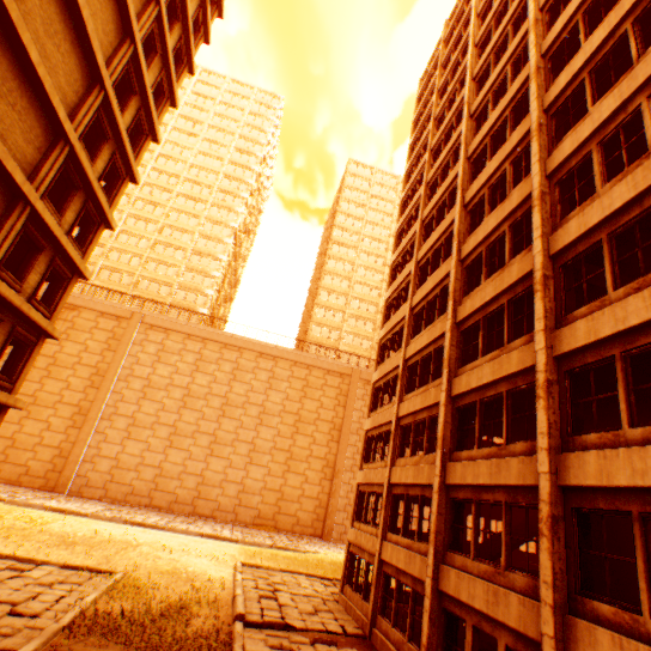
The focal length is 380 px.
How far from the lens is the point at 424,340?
57.8 ft

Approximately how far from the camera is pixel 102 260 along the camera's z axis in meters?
53.4

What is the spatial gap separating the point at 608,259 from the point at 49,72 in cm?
1760

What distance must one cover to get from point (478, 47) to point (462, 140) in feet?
24.0

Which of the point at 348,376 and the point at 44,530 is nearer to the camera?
the point at 44,530

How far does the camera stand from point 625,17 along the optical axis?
10186mm

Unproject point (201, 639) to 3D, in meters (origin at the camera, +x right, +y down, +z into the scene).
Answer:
(-4.11, 10.53, 12.77)

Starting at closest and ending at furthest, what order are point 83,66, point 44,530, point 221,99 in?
point 83,66
point 44,530
point 221,99

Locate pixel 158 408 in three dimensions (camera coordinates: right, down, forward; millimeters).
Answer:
(-16846, 8496, 39560)

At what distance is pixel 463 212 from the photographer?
17.3 metres

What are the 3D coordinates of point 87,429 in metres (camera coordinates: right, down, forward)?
(-22.51, 9.91, 37.35)

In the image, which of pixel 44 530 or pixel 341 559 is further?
pixel 341 559

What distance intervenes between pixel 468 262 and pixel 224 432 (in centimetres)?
3242

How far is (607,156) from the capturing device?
428 inches

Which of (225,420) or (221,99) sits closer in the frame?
(225,420)

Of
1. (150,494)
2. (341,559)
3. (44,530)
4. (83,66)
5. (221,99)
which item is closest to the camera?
(83,66)

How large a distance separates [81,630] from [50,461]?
1169 inches

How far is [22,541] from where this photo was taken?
20585 mm

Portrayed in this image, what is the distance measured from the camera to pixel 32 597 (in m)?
14.0

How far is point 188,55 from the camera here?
76.9 feet

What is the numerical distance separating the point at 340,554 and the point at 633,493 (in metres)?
28.2

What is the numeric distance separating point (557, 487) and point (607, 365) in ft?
12.1

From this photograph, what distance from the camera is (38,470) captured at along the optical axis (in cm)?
3557
